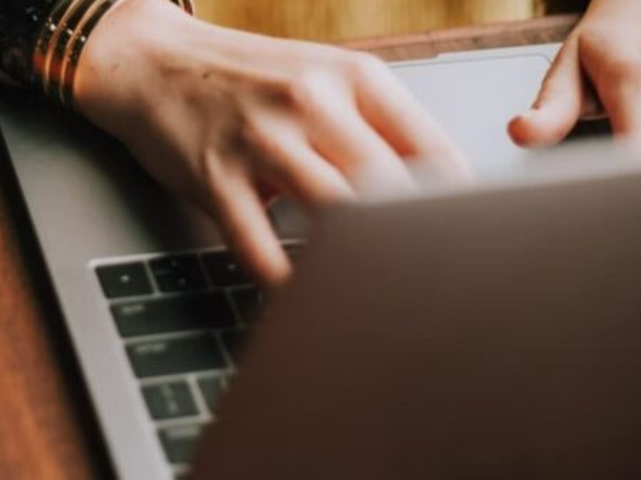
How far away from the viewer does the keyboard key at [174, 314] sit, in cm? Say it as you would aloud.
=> Seventy-three centimetres
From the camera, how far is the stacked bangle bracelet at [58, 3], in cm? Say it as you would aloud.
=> Eighty-one centimetres
